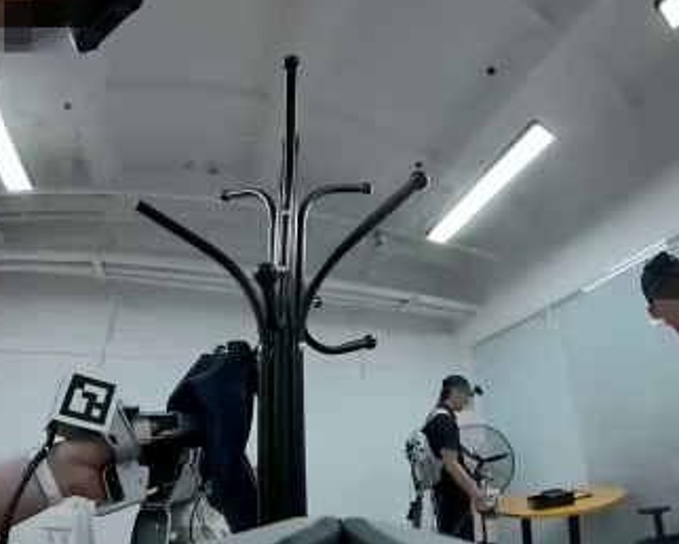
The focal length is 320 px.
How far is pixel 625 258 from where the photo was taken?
7.086ft

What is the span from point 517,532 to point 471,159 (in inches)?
150.81

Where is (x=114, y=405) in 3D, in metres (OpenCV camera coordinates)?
(-0.245, 0.131, 0.280)

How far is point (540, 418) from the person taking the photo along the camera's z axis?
2455 mm

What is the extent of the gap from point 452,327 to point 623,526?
2918mm

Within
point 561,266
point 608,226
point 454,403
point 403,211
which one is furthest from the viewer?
point 403,211

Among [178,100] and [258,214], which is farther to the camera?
[258,214]

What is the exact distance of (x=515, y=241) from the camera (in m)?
3.356

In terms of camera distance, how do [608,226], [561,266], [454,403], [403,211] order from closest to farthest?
[454,403] → [608,226] → [561,266] → [403,211]

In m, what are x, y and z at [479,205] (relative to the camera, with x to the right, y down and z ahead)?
(1.036, -0.529, 2.338)

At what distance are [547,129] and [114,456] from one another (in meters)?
2.410

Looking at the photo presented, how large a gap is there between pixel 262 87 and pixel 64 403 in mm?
2800

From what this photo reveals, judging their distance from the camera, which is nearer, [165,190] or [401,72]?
[401,72]

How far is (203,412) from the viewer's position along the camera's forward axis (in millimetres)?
360

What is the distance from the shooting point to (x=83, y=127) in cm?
237.7

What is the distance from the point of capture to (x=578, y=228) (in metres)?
2.675

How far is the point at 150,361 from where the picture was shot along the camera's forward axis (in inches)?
100.94

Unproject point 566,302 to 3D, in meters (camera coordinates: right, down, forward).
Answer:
(2.092, 0.182, 2.600)

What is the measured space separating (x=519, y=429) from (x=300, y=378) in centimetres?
323.8

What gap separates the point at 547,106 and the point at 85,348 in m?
4.589

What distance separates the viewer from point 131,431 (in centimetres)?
28.1

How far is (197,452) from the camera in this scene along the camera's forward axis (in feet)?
1.151

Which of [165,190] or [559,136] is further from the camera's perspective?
[165,190]
